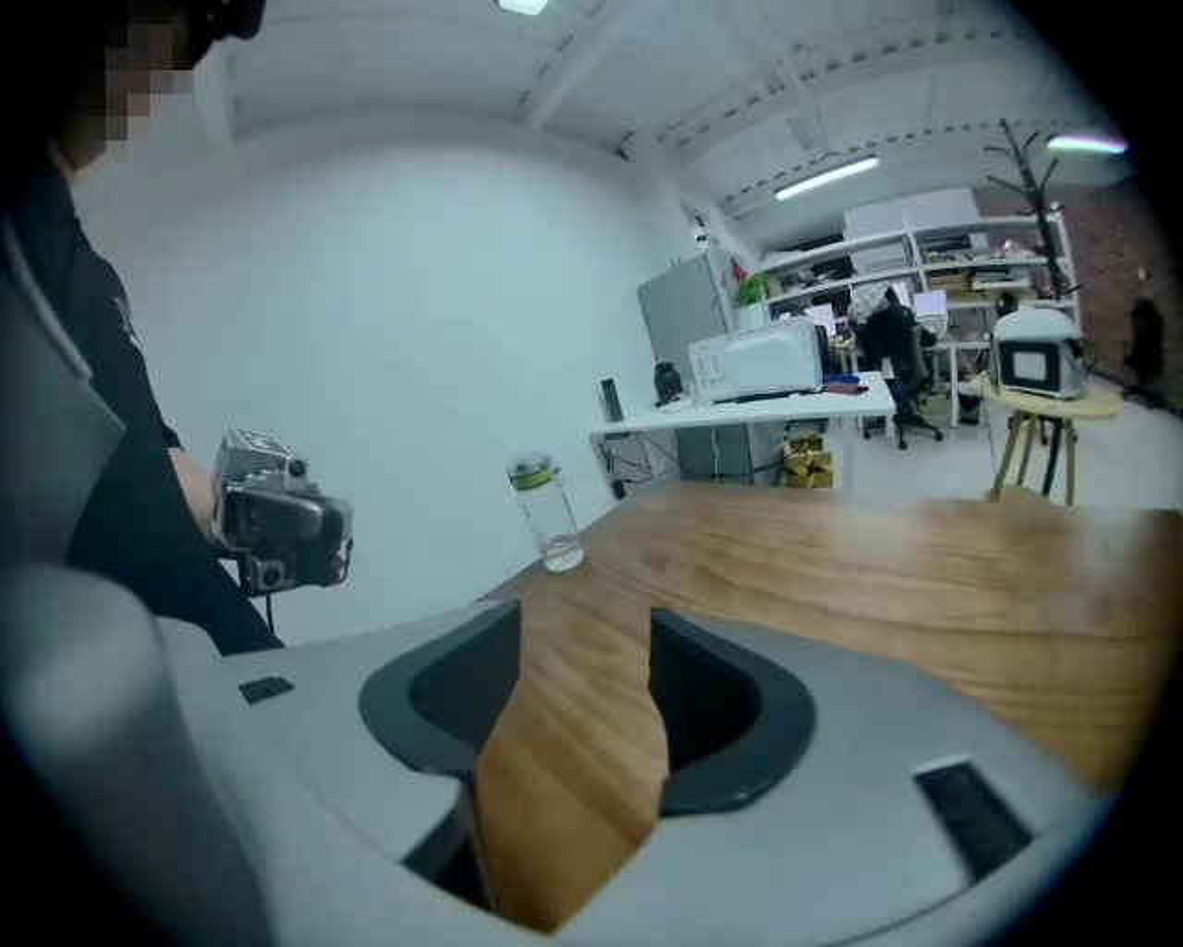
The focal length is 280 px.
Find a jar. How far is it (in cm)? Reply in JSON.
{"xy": [542, 507], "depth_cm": 36.8}
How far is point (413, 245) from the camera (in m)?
0.84
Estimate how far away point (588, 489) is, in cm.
139.5
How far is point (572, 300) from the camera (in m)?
1.30
